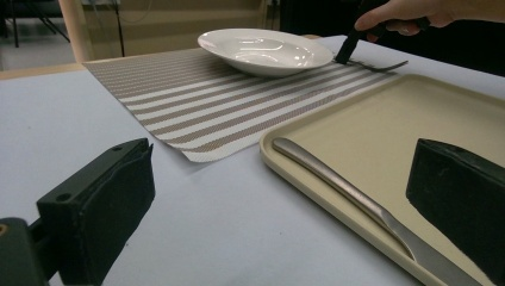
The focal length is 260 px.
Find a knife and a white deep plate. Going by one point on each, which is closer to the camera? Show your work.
Knife: at (423, 253), depth ≈ 15.3 cm
White deep plate: at (270, 54), depth ≈ 46.6 cm
Comparison: 15.3 < 46.6
Closer: knife
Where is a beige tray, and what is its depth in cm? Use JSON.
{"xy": [360, 134], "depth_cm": 27.2}
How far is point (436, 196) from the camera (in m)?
0.083
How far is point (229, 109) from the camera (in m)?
0.295
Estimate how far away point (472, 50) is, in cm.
83.4
